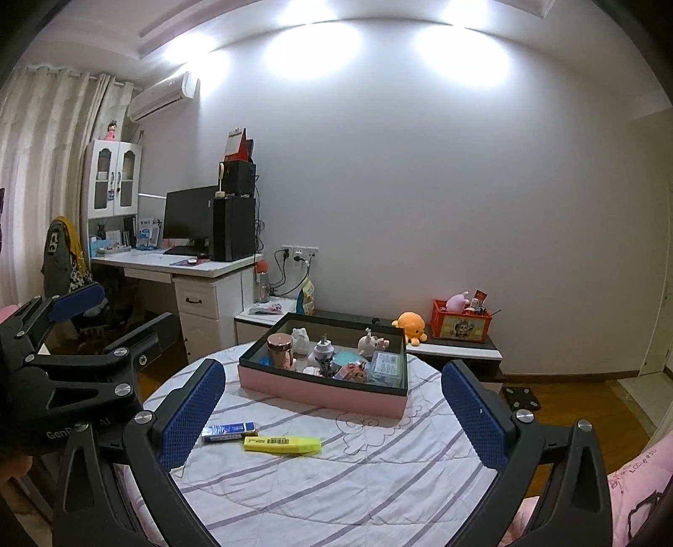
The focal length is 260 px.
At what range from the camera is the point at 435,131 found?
1215 mm

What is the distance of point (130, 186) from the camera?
1.712 meters

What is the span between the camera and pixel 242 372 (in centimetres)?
40.2

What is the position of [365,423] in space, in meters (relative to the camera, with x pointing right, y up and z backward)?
(0.051, -0.200, -0.344)

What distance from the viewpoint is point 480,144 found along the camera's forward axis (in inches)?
46.00

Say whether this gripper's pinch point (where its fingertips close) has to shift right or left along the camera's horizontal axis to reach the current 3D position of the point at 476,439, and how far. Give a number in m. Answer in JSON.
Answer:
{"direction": "right", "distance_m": 0.051}

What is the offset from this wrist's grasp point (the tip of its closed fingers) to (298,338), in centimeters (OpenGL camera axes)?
(-6.6, -6.3, -38.6)

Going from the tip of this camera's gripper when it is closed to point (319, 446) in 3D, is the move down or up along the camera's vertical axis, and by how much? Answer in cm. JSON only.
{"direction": "down", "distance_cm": 16.7}

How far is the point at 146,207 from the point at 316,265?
67.56 inches

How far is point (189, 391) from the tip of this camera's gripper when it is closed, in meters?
0.073

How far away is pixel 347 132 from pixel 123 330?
6.623ft

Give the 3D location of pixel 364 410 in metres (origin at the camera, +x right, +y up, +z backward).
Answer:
(0.052, -0.185, -0.364)

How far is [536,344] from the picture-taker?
1361 mm

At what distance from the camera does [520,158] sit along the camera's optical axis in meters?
1.118

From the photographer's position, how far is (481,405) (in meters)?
0.073

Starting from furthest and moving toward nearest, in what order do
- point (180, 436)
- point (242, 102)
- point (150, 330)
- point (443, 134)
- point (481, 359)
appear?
point (242, 102) > point (443, 134) > point (481, 359) > point (150, 330) > point (180, 436)

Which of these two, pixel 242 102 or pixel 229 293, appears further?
pixel 242 102

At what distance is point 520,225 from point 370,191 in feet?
3.123

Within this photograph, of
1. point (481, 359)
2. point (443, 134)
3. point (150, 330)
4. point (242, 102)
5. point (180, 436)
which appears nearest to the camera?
point (180, 436)

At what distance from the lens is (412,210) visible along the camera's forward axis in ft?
4.497

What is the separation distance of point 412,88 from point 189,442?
5.761 ft

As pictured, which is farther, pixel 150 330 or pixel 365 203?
pixel 365 203

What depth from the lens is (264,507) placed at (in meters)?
0.197

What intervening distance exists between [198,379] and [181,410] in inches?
0.71

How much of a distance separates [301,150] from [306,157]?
0.062m

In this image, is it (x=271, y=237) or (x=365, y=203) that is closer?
(x=365, y=203)

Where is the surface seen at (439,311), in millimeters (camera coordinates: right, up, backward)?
(575, -119, -1283)
